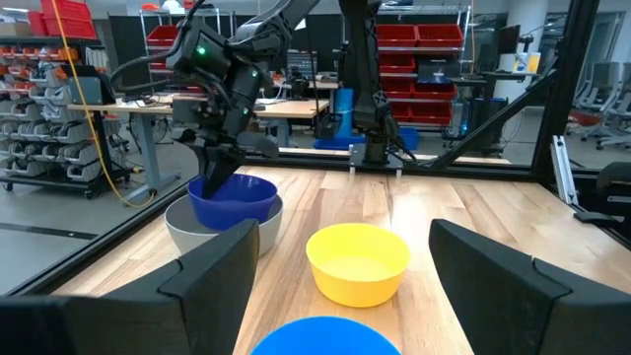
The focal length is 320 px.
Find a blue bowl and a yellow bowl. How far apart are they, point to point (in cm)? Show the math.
Blue bowl: at (238, 191), depth: about 49.4 cm
Yellow bowl: at (358, 254), depth: about 41.8 cm
Offset in the image plane: about 19.4 cm
Depth offset = 49.4 - 41.8 = 7.6 cm
Straight-line distance = sqrt(offset in the image plane^2 + depth offset^2) = sqrt(19.4^2 + 7.6^2) = 20.8 cm
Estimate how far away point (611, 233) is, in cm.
49.6
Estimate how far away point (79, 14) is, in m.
2.484
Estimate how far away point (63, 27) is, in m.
2.346
